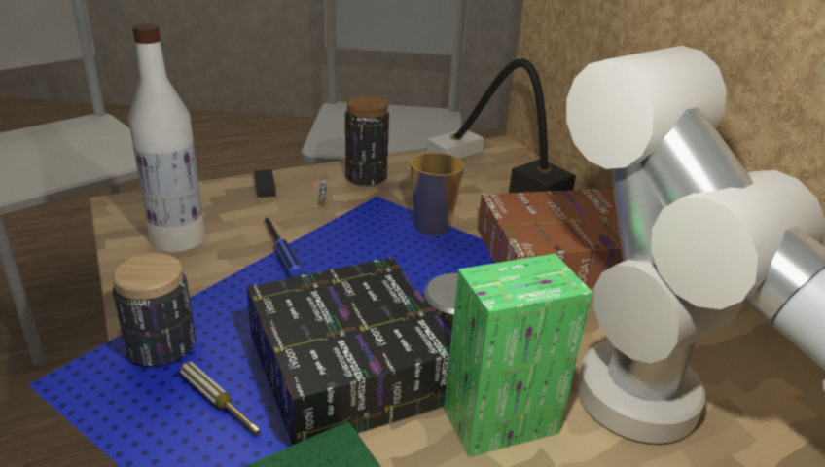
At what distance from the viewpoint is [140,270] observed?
69.5 centimetres

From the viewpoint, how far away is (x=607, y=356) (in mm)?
725

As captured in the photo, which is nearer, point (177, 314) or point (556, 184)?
point (177, 314)

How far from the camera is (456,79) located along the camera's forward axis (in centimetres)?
200.6

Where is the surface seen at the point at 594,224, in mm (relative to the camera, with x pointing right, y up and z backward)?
(257, 13, -924)

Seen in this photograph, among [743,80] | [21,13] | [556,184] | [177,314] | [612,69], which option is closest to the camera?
[612,69]

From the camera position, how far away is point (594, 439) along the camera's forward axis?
0.668 m

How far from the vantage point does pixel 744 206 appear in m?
0.523

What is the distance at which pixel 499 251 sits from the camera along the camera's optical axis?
0.915 metres

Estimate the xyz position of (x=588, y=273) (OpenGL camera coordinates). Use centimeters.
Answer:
(23.6, -5.4, -88.2)

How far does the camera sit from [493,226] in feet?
3.068

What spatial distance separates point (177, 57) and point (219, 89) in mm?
232

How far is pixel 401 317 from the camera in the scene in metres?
0.706

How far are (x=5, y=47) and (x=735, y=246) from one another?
70.31 inches

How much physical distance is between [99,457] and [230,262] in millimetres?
810

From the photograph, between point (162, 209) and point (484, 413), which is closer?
point (484, 413)

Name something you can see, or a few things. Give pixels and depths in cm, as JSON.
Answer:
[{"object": "jar", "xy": [367, 140], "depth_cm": 107.4}]

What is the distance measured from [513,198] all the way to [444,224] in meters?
0.109
